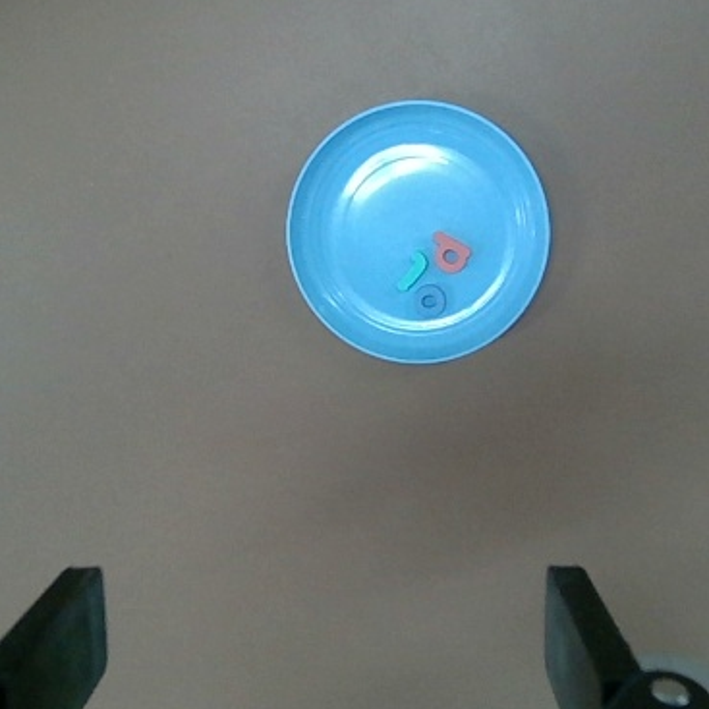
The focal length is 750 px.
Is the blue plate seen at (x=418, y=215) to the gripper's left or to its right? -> right
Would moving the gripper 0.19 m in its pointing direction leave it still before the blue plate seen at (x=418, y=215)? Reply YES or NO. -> YES
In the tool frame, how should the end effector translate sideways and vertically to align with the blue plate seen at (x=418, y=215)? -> right by 0.043 m, up by 0.091 m
